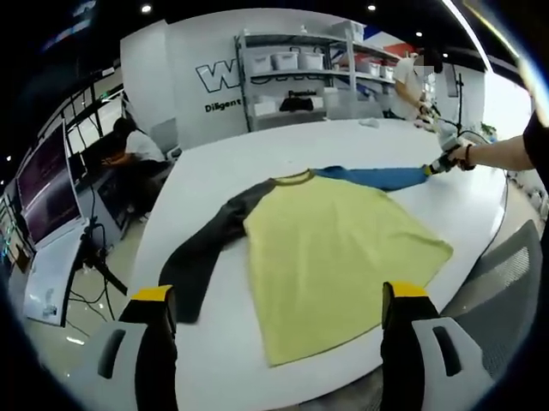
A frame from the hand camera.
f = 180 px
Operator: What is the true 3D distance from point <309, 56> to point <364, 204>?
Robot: 2320 mm
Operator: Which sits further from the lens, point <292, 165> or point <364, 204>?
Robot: Point <292, 165>
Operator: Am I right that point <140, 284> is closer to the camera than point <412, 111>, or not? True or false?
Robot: True
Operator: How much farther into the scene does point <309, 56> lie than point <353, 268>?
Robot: 1444 mm
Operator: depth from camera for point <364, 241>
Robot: 299 mm
